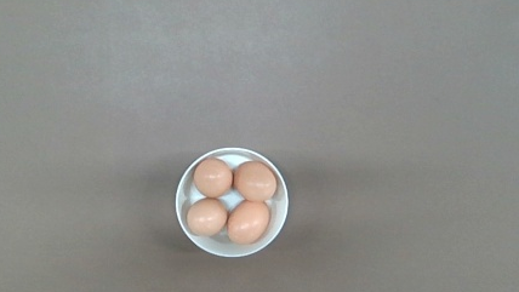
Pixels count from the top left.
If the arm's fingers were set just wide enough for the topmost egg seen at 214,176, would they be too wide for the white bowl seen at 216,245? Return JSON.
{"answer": "no"}
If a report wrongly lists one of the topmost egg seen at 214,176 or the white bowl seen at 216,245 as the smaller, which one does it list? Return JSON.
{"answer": "the white bowl"}
